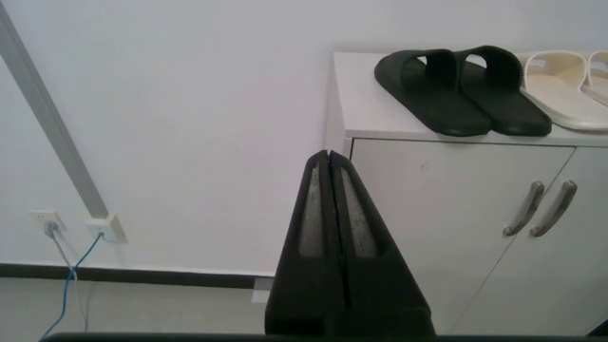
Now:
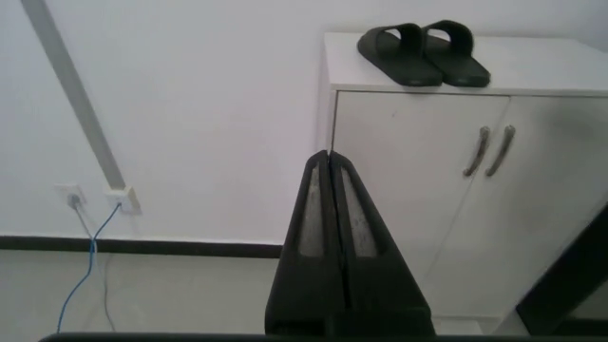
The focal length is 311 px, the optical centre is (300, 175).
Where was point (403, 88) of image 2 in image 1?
[437, 137]
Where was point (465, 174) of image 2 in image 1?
[507, 233]
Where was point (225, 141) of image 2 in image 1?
[218, 169]
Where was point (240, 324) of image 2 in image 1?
out of view
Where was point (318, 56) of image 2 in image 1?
[327, 78]
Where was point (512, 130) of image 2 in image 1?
[573, 186]
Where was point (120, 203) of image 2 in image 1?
[102, 233]
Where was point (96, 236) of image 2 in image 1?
[78, 264]
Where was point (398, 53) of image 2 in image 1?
[425, 83]
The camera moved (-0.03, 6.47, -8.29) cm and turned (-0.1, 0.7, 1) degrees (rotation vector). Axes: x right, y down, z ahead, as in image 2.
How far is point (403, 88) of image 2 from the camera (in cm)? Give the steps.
Match in image 1: (437, 137)
Lens distortion: small
Corrected for the turn = (437, 137) rotated by (0.1, -0.7, -1) degrees = (432, 134)
Shift in y = 134 - 88 = 46 px
Pixels from centre = 134 - 175 = -41 px
Depth = (focal length · move down - pixels from centre · move ahead) / shift = (311 · 6.47 - (-41) · (-8.29)) / 46 = (2012.17 - 339.89) / 46 = 1672.28 / 46 = 36.4 cm
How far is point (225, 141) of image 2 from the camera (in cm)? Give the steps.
Match in image 1: (218, 169)
Lens distortion: small
Corrected for the turn = (218, 169) rotated by (0.1, -0.7, -1) degrees = (214, 170)
Shift in y = 170 - 141 = 29 px
Pixels from centre = 170 - 175 = -5 px
Depth = (focal length · move down - pixels from centre · move ahead) / shift = (311 · 6.47 - (-5) · (-8.29)) / 29 = (2012.17 - 41.45) / 29 = 1970.72 / 29 = 68.0 cm
